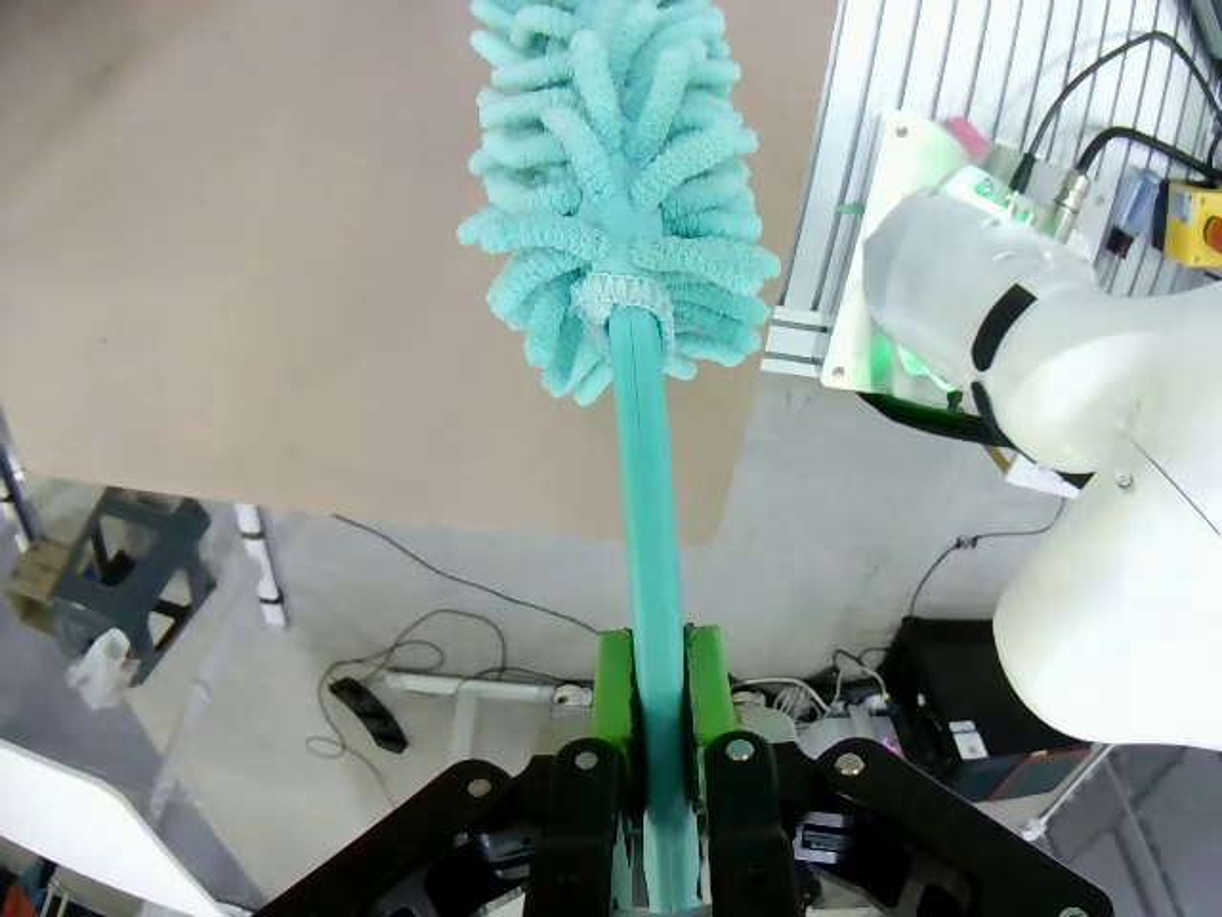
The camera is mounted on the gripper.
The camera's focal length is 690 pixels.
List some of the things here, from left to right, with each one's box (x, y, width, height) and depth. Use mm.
brown cardboard box: [6, 539, 63, 97], 1486 mm
gray plastic step stool: [50, 489, 166, 197], 1268 mm
white plastic bag: [67, 629, 70, 82], 1209 mm
black box: [880, 617, 210, 185], 1542 mm

